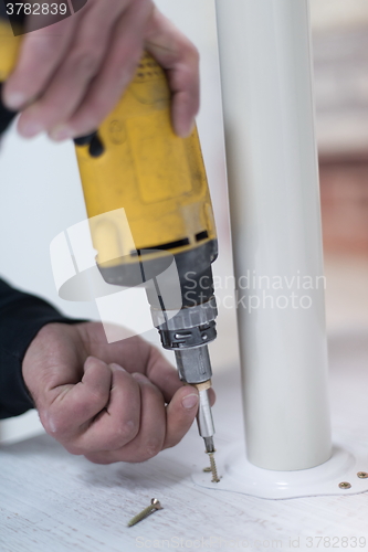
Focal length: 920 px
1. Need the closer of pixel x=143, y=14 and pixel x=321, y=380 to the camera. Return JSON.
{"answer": "pixel x=143, y=14"}
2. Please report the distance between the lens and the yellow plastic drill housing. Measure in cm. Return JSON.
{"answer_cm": 50.9}
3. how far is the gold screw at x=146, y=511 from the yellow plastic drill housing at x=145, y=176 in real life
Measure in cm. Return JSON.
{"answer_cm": 19.7}
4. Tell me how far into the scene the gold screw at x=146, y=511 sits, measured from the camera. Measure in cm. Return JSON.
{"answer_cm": 54.3}
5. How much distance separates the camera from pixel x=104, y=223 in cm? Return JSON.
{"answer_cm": 51.4}
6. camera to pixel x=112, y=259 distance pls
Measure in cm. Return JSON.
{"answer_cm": 51.8}
